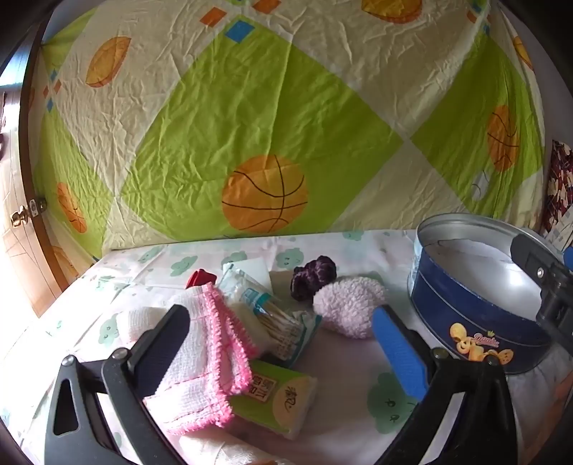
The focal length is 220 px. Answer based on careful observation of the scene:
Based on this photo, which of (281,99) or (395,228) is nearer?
(281,99)

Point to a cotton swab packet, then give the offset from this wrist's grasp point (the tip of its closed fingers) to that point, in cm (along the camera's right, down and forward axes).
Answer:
(265, 315), offset (-1.3, 2.7, 5.2)

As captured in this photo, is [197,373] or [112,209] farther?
[112,209]

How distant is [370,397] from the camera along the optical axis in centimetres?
13.1

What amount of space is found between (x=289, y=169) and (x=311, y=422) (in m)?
0.32

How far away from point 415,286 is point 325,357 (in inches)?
4.98

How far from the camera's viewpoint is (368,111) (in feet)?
0.89

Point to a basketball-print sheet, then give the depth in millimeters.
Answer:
(265, 142), 306 millimeters

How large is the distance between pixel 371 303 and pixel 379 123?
0.27m

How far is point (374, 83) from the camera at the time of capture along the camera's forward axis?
24.6cm

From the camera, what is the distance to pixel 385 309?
0.10 metres

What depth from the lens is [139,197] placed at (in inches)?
14.27

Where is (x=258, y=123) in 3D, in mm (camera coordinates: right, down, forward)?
(-32, -181, 292)

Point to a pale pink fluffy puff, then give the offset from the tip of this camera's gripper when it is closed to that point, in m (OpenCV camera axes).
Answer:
(349, 307), offset (0.065, 0.024, 0.061)

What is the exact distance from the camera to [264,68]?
24.8cm

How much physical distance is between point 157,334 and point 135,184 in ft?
1.26

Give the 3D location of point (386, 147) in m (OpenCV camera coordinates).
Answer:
(0.176, -0.160, 0.304)

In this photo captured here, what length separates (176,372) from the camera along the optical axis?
0.351 ft

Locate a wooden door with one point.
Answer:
(21, 214)

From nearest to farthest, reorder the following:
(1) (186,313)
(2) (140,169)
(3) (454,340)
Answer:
(1) (186,313) → (3) (454,340) → (2) (140,169)

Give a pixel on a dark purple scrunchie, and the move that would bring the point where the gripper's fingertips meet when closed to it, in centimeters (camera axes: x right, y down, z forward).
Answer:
(313, 277), offset (3.6, 0.0, 9.8)

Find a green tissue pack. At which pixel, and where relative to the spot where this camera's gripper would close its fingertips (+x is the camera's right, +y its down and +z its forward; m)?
[279, 393], offset (0.000, 0.068, -0.005)

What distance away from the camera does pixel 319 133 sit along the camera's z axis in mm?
294
